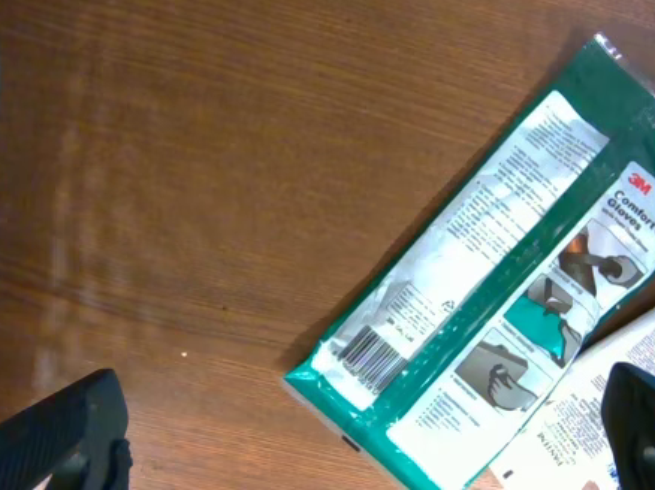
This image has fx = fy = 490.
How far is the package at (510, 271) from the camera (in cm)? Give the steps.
Physical size ≈ 12.6 cm
Edge pixels: (441, 207), (583, 338)
Apparent size = √((583 − 441)² + (338 − 207)²) = 193 px
Depth = focal length × physical size / apparent size = 490 × 12.6 / 193 = 32.0 cm
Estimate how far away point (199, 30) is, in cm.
31.6
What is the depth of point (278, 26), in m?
0.32
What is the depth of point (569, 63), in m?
0.32
